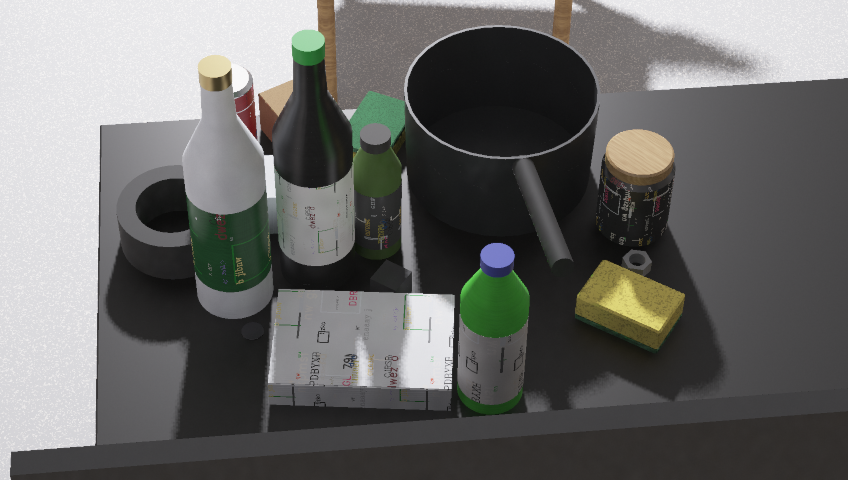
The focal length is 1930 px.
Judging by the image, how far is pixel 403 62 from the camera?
11.141 ft

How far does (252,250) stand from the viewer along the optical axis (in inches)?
72.51

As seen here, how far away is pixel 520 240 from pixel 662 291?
169mm

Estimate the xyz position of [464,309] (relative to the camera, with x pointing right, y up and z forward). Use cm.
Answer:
(3.7, -6.3, 174.1)

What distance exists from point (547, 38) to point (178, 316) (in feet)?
1.59

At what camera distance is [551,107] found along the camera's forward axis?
2.08 metres

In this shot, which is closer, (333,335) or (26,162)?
(333,335)

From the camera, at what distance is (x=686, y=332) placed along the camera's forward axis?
1.90 m

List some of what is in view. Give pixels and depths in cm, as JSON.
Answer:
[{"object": "bottle", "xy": [314, 176], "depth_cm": 180.6}, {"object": "nut", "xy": [637, 258], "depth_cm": 195.5}]

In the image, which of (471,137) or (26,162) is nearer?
(471,137)

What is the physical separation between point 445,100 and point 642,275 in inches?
11.96

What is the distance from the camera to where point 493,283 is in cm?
171.5

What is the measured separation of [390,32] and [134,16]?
0.46m

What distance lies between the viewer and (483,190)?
1.93 meters

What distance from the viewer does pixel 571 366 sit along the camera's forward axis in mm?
1867

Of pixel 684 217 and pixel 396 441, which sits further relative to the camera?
pixel 684 217

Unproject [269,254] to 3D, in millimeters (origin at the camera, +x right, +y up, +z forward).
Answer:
(-151, -14, 1880)

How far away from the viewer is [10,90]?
10.946 feet
